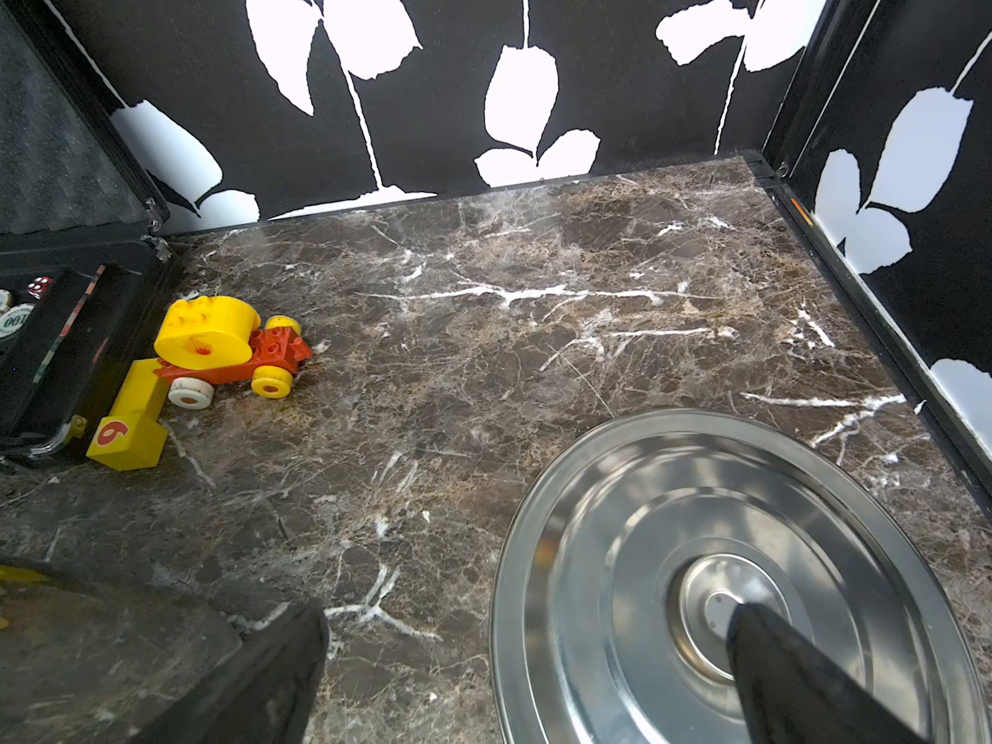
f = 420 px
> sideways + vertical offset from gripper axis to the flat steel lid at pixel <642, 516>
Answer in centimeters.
7.5 centimeters right, then 10.2 centimeters down
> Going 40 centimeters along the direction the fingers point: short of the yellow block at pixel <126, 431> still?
No
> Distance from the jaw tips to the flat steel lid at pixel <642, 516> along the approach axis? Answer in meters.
0.140 meters
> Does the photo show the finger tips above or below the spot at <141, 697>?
Above
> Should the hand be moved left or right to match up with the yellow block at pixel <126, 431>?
Left
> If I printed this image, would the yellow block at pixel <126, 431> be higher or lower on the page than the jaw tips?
Higher
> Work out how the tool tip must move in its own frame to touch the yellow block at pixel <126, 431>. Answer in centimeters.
28.5 centimeters left, then 7.5 centimeters down, then 18.7 centimeters forward
